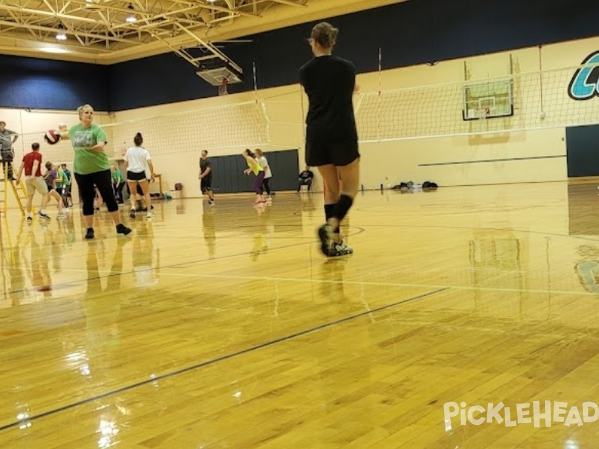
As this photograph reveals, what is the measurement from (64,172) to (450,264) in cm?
1931

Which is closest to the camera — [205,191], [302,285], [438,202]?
[302,285]

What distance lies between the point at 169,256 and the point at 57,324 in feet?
8.45

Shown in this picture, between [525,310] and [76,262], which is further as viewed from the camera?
[76,262]

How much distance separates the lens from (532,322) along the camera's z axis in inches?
99.2

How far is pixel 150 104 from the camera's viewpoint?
26.8 m

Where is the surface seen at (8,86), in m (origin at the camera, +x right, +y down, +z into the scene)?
(-10.57, -5.02, 24.41)

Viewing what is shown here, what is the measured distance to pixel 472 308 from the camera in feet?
9.33

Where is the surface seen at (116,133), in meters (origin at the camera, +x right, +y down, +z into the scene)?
(-7.38, -3.68, 27.08)

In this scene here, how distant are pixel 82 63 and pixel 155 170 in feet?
17.0

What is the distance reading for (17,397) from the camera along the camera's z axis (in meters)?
1.98

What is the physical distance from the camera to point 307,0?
21639mm

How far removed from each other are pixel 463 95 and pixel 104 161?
550 inches

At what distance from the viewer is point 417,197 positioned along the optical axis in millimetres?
14813

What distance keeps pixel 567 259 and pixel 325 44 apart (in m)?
2.22

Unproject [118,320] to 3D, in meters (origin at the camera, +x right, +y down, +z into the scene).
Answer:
(-0.82, 0.43, 3.02)

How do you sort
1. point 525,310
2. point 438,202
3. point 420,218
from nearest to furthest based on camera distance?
point 525,310 < point 420,218 < point 438,202

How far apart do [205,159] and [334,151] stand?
1466cm

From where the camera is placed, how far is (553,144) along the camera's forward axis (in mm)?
18618

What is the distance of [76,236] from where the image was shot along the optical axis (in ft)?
28.1

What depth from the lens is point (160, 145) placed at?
86.8 ft

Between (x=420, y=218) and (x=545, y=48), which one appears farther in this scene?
(x=545, y=48)

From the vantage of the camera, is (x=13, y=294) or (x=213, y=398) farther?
(x=13, y=294)
